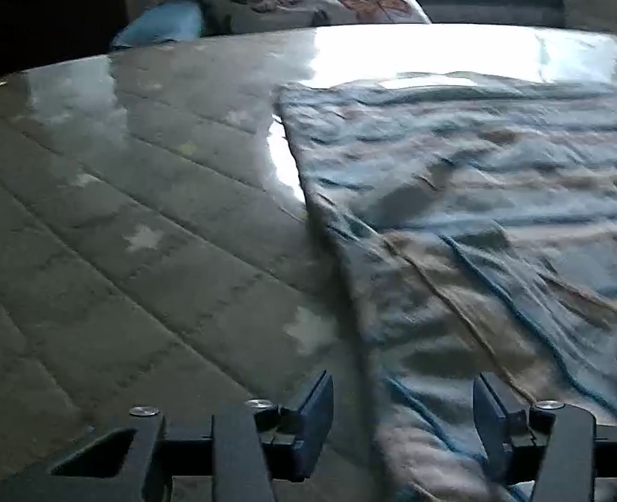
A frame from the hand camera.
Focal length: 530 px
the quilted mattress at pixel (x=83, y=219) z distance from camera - 11.8 inches
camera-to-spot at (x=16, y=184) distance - 13.7 inches
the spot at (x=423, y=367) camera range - 7.1 inches
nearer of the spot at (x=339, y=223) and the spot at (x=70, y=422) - the spot at (x=70, y=422)
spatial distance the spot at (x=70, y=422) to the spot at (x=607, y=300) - 9.2 inches
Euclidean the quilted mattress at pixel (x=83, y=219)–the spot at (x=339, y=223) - 6.4 inches
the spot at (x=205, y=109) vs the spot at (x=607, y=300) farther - the spot at (x=205, y=109)
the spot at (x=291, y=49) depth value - 22.0 inches
